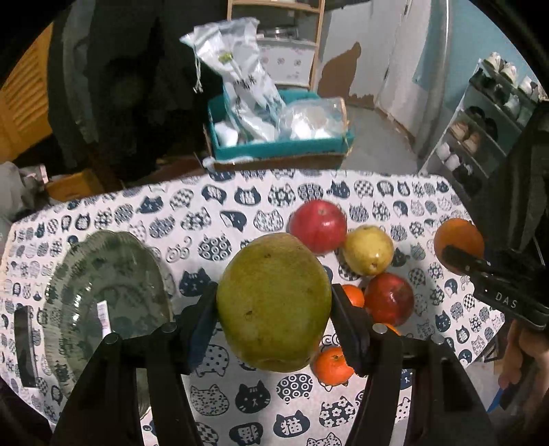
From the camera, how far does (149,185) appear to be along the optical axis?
296 mm

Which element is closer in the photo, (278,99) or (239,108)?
(239,108)

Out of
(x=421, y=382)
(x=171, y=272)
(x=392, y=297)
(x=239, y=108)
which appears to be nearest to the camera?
(x=421, y=382)

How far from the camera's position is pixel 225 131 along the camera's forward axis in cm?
48.5

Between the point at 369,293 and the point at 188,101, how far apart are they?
556 millimetres

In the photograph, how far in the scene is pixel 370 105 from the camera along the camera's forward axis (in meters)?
1.489

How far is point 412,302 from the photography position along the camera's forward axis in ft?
0.674

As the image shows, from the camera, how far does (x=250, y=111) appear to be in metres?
0.450

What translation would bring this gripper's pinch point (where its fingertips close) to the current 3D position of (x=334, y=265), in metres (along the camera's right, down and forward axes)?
(0.086, 0.012, 0.150)

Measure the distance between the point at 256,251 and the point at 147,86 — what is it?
1.794 ft

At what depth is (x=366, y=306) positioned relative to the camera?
0.227m

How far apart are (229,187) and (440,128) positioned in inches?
57.79

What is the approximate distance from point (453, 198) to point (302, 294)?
510 mm

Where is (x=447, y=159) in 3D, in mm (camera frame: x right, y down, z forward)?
(968, -400, 815)

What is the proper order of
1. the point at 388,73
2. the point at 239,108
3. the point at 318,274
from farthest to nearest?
the point at 388,73 > the point at 239,108 > the point at 318,274

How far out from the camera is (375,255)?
22.8cm

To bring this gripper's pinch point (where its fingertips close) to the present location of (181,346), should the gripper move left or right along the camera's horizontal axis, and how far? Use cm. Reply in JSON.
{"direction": "left", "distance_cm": 3.3}

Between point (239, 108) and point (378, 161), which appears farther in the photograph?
point (378, 161)

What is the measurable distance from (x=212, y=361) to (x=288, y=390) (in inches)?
3.51

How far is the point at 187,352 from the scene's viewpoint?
0.061 m

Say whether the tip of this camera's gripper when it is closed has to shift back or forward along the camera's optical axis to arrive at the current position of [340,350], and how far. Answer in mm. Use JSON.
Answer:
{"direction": "forward", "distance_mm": 58}

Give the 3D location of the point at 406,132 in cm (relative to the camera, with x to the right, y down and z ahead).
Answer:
(108.6, -80.3, 132.5)

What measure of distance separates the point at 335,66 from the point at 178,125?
137.0 cm

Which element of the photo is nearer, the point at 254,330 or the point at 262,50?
the point at 254,330

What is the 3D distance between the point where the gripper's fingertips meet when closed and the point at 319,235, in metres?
0.129

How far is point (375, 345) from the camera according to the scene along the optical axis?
0.065 m

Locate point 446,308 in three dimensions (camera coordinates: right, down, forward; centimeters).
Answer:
(29.8, 13.2, 25.0)
